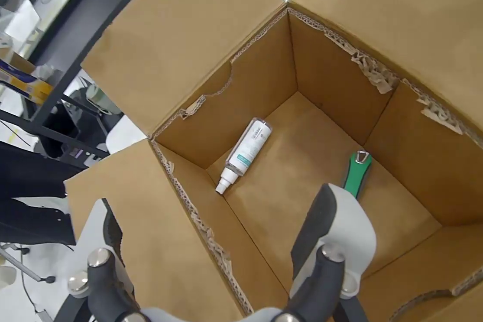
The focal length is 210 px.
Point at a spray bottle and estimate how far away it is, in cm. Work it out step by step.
Position in the image: (248, 146)
Endpoints: (232, 150), (251, 163)
Span in the image = √((251 - 232)² + (163 - 150)²) = 23 px
True span ≈ 4.0 cm
Depth = focal length · true span / span in the image = 210 · 4.0 / 23 = 36.5 cm
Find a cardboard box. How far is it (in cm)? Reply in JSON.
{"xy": [191, 34], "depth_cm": 24.6}
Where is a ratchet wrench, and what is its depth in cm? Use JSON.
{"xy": [356, 176], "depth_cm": 29.4}
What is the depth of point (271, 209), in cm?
34.0
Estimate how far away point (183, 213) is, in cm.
22.9
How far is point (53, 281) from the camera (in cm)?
131.6
